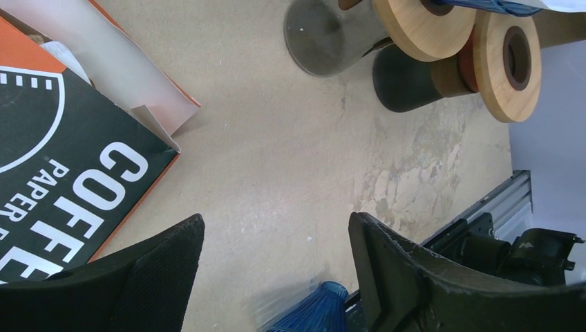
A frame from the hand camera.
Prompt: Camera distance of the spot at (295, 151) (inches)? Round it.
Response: Around 13 in

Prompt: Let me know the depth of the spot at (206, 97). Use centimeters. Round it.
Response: Around 27 cm

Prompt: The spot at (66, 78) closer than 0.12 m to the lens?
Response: No

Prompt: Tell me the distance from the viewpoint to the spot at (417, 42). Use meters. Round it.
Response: Around 0.20 m

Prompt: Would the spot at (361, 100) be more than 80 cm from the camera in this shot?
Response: No

